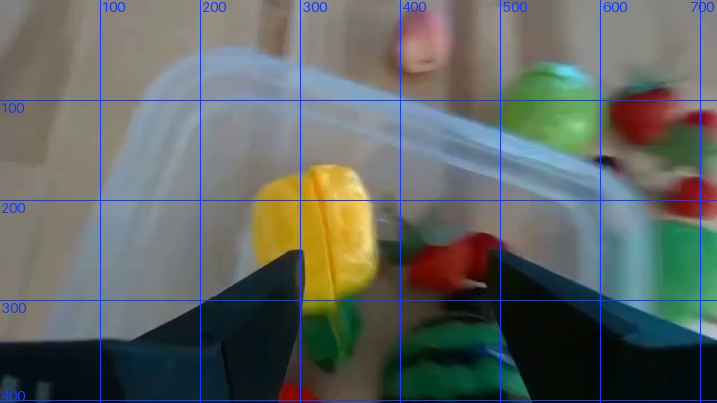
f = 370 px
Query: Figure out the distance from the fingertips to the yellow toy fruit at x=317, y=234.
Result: 3.6 centimetres, roughly.
